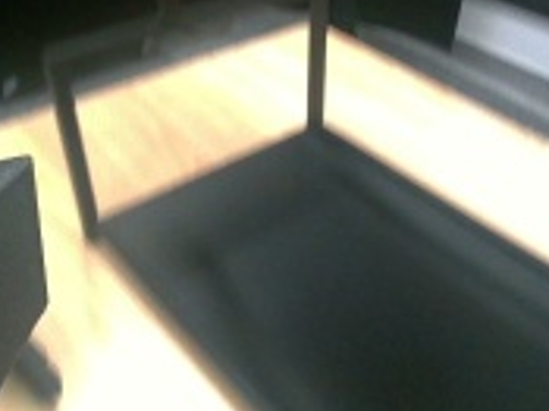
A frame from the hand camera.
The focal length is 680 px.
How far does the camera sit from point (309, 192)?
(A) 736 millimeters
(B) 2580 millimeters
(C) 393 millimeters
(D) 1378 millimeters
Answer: C
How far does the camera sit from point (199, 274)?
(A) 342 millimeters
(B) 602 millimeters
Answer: A
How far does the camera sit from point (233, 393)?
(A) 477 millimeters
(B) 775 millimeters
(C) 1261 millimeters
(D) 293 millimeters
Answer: D
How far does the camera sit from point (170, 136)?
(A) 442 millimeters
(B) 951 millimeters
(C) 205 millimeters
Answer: A
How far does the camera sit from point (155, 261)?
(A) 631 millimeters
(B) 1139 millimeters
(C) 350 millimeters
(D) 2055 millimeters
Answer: C
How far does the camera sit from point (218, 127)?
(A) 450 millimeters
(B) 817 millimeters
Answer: A
